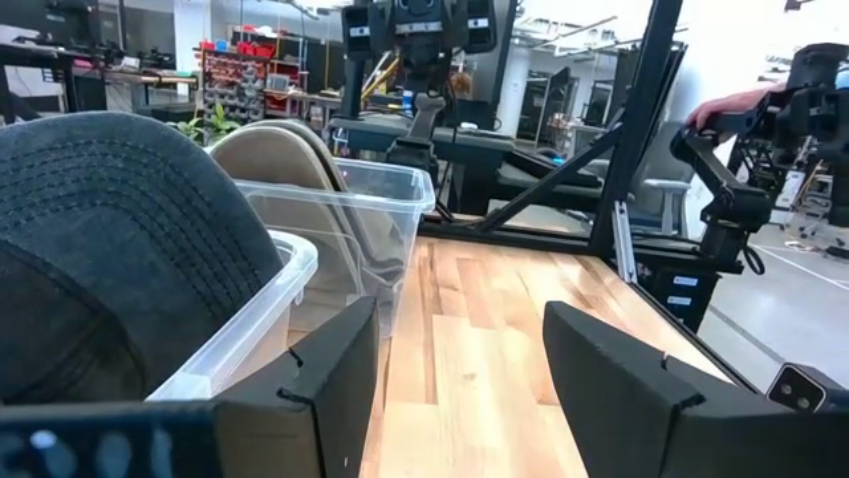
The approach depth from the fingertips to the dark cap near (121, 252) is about 66 millimeters.
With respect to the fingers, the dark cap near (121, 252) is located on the left.
